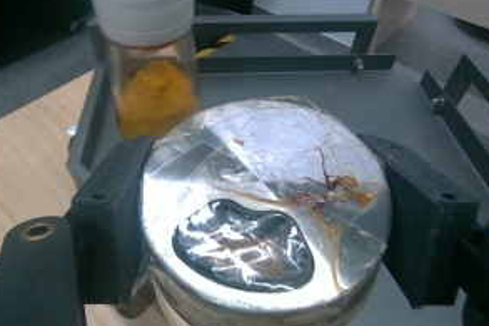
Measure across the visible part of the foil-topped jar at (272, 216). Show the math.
True size ≈ 5.0 cm
Opposite edges: (141, 216), (389, 216)
Size in the image = 389 - 141 = 248 px
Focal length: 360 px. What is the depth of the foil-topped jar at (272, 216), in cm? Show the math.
Depth = focal length * true size / size in the image = 360 * 5.0 / 248 = 7.3 cm
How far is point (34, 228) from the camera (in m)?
0.07
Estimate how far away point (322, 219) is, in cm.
7.0
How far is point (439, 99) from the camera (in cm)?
31.6
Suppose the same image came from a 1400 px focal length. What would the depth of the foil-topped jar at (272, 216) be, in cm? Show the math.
Depth = focal length * true size / size in the image = 1400 * 5.0 / 248 = 28.2 cm
